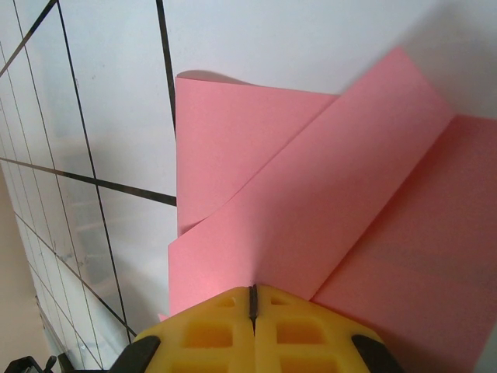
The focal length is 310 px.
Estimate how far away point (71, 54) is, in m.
0.164
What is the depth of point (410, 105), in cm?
5.2
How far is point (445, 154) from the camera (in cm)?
5.0
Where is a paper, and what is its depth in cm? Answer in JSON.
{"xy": [283, 232], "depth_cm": 8.1}
